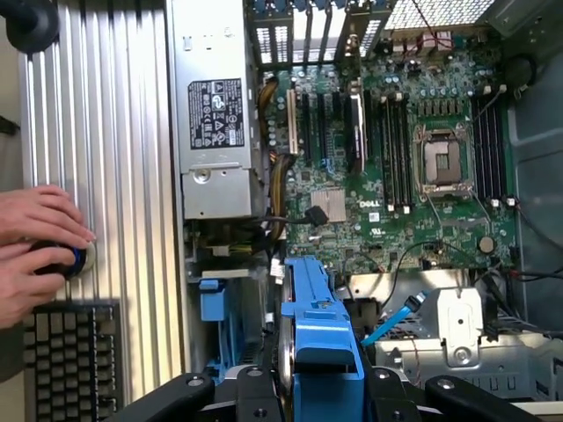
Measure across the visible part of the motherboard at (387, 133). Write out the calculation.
Actual size ≈ 28.5 cm
Endpoints: (381, 47), (398, 259)
Apparent size = √((398 - 381)² + (259 - 47)²) = 213 px
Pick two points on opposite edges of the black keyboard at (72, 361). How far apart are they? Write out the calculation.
Actual size ≈ 12.2 cm
Endpoints: (26, 363), (120, 360)
Apparent size = √((120 - 26)² + (363 - 360)²) = 94 px
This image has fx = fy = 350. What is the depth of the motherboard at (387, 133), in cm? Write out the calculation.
Distance from the camera = focal length × actual size / apparent size = 350 × 28.5 / 213 = 46.8 cm
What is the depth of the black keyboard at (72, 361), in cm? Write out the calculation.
Distance from the camera = focal length × actual size / apparent size = 350 × 12.2 / 94 = 45.4 cm
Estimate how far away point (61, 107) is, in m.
0.507
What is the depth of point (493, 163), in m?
0.455
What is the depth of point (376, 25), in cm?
38.1
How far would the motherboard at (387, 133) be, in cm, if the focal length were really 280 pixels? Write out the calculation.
Distance from the camera = focal length × actual size / apparent size = 280 × 28.5 / 213 = 37.5 cm
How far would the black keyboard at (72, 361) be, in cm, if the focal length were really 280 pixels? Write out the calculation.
Distance from the camera = focal length × actual size / apparent size = 280 × 12.2 / 94 = 36.3 cm
